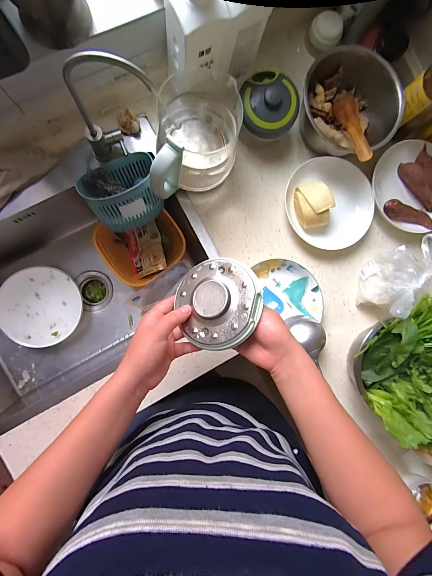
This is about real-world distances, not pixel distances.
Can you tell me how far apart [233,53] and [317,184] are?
28.9 cm

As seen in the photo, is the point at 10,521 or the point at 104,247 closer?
the point at 10,521

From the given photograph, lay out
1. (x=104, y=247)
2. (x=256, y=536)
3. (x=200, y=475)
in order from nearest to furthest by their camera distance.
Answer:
(x=256, y=536) < (x=200, y=475) < (x=104, y=247)

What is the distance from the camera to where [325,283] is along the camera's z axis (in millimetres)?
670

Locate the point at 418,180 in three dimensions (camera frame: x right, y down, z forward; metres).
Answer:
(0.451, -0.239, 0.638)

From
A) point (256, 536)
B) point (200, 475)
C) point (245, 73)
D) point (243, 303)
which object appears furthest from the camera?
point (245, 73)

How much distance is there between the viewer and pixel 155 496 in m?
0.243

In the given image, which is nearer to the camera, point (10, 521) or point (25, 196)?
point (10, 521)

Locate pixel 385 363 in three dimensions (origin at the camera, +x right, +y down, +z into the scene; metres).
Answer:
(0.332, 0.148, 0.560)

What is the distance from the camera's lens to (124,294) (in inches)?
32.61

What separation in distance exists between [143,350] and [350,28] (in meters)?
0.787

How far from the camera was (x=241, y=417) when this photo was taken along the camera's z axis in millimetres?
472

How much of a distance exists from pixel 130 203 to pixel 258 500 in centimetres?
52.0

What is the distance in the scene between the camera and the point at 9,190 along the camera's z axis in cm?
57.0

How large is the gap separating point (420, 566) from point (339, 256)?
1.747 feet

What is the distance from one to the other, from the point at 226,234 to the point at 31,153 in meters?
0.423

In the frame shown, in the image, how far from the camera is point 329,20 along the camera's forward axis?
2.029ft

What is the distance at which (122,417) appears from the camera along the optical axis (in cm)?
36.9

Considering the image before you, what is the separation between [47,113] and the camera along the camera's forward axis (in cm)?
53.8

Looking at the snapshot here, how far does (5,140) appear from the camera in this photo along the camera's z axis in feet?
1.793

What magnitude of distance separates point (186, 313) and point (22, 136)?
1.616 feet

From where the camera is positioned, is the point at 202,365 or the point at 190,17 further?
the point at 202,365

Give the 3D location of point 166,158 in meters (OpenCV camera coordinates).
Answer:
(-0.080, -0.207, 0.458)
